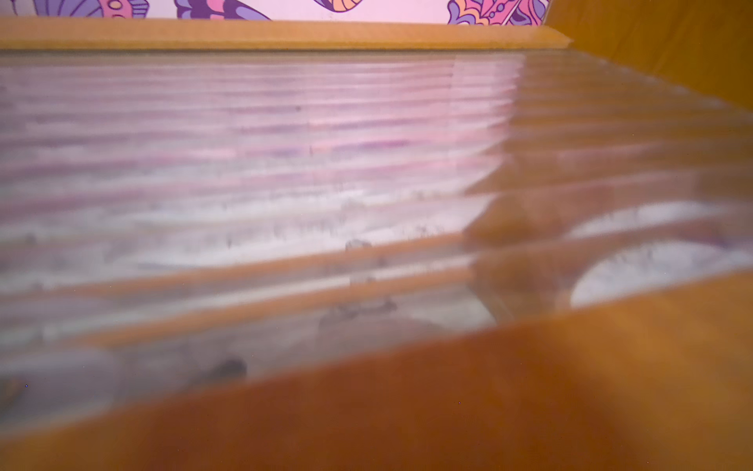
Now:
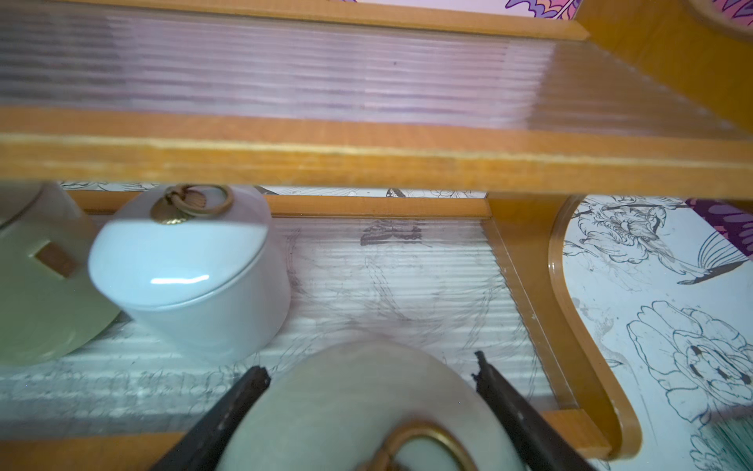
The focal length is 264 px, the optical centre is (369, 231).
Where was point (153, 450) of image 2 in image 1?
out of view
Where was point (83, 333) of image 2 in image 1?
out of view
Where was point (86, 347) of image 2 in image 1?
out of view
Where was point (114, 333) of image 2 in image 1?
out of view
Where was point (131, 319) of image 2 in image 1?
out of view
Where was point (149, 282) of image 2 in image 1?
out of view
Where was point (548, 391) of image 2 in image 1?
out of view
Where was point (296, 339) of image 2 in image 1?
out of view
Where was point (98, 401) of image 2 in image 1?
out of view
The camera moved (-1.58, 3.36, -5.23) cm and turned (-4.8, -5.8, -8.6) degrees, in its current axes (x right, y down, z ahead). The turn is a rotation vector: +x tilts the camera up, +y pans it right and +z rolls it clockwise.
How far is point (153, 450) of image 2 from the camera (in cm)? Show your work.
Match in image 1: out of view, so can't triangulate
Depth ≈ 13.2 cm
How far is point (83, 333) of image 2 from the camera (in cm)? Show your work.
Match in image 1: out of view, so can't triangulate
Depth ≈ 16.2 cm
